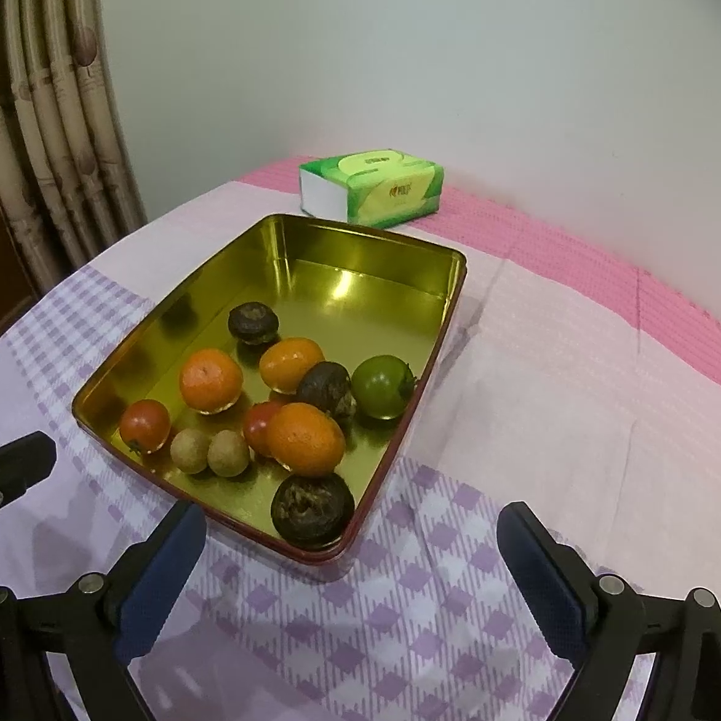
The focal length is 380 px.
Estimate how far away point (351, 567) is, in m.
0.18
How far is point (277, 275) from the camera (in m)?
0.32
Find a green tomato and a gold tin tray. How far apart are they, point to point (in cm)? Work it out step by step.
Green tomato: at (384, 381), depth ≈ 20.8 cm
Gold tin tray: at (363, 292), depth ≈ 30.2 cm
Gap in the image plane ≈ 7.7 cm
Depth gap = 30.2 - 20.8 = 9.4 cm
Distance = sqrt(gap in the image plane^2 + depth gap^2) = sqrt(7.7^2 + 9.4^2) = 12.2 cm
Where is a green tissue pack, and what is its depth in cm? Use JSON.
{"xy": [377, 187], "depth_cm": 33.0}
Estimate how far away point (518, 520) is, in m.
0.10
